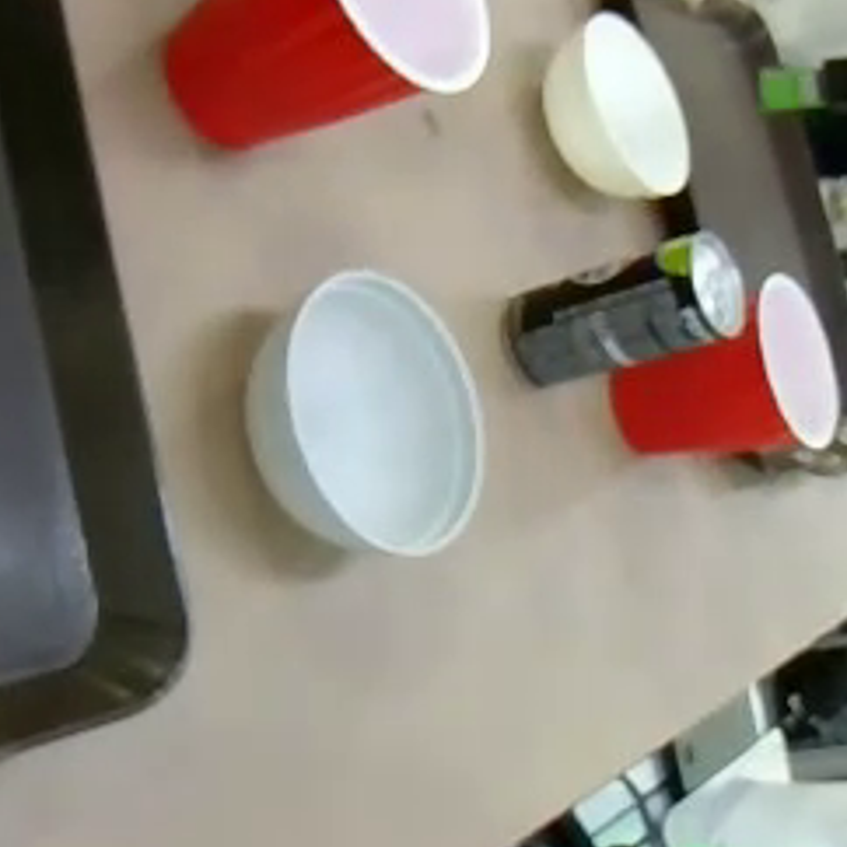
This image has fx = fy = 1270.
A gripper closing on the can @ column 656, row 306 needs an opening of about 4.6cm.
From the viewpoint of this photo, the red cup @ column 351, row 12 is 41.6cm away.
In this image, the depth of the bowl @ column 358, row 386 is roughly 53.2cm.
